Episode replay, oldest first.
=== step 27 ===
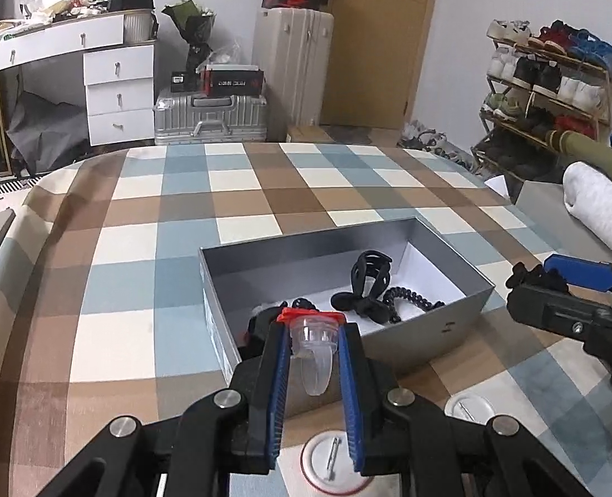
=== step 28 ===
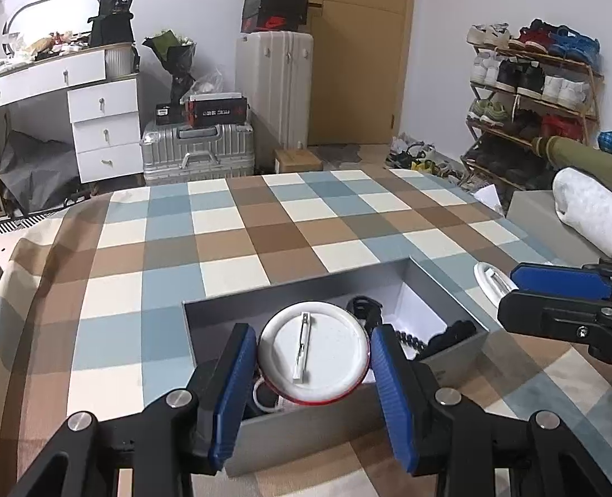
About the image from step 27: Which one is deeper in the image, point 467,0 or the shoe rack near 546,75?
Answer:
Point 467,0.
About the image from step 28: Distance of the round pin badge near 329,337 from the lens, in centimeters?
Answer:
~12.4 centimetres.
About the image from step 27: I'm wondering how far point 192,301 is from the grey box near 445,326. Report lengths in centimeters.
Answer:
~18.6 centimetres.
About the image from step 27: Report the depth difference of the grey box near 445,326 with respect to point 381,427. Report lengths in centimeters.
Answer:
~13.5 centimetres.
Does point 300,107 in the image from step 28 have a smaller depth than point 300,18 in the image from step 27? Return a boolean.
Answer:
False
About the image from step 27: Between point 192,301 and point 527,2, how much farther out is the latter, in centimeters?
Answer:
~92.9 centimetres.
